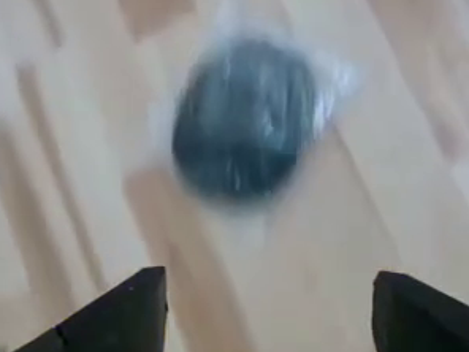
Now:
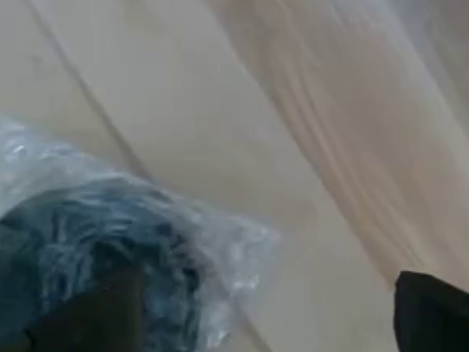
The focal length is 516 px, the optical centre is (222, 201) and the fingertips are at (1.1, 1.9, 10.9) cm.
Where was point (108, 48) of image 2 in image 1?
out of view
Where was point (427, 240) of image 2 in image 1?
[453, 90]
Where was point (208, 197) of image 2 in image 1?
[327, 51]
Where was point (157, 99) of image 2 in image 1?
[310, 1]
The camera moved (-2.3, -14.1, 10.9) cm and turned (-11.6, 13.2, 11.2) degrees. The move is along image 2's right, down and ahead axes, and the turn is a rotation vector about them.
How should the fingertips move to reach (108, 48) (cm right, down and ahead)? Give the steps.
Match in image 1: out of view, so can't triangulate
Depth by eye ≈ 15.4 cm
Right of the camera = (x - centre x) · depth / focal length = (108 - 222) · 15.4 / 516 = -3.4 cm
Down from the camera = (y - centre y) · depth / focal length = (48 - 201) · 15.4 / 516 = -4.6 cm
Offset = (right, down, depth) - fingertips = (-3.4, -4.6, 15.4) - (1.1, 1.9, 10.9) = (-4.5, -6.5, 4.5) cm
Is that point where the fingertips would close? no
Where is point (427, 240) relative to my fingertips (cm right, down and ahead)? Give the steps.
Match in image 1: (453, 90)
Lens distortion: small
With the camera's turn undone = (453, 90) rotated by (11.6, -13.2, -11.2) degrees = (298, -46)
Shift in y = -46 - 240 = -286 px
Pixels from centre = -46 - 201 = -247 px
Depth = (focal length · move down - pixels from centre · move ahead) / shift = (516 · (-14.1) - (-247) · 10.9) / (-286) = (-7275.6 - (-2692.3)) / (-286) = -4583.3 / (-286) = 16.0 cm
Right of the camera = (x - centre x) · depth / focal length = (427 - 222) · 16.0 / 516 = 6.4 cm
Down from the camera = (y - centre y) · depth / focal length = (240 - 201) · 16.0 / 516 = 1.2 cm
Offset = (right, down, depth) - fingertips = (6.4, 1.2, 16.0) - (1.1, 1.9, 10.9) = (5.3, -0.7, 5.1) cm
Is that point where the fingertips would close? no
